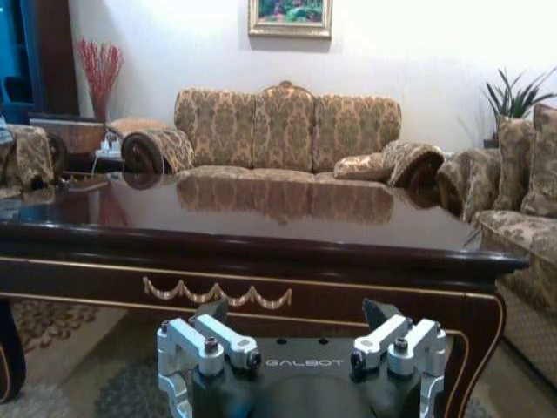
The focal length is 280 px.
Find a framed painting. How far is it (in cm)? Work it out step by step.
Pixel: (273, 17)
Endpoints: (249, 19), (331, 19)
Size in the image = 331 - 249 = 82 px
Real size ~ 75.8 cm
Depth = focal length * real size / size in the image = 280 * 75.8 / 82 = 258.8 cm
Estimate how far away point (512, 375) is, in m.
1.196
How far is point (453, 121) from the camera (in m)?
2.675
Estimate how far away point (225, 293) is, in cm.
88.2
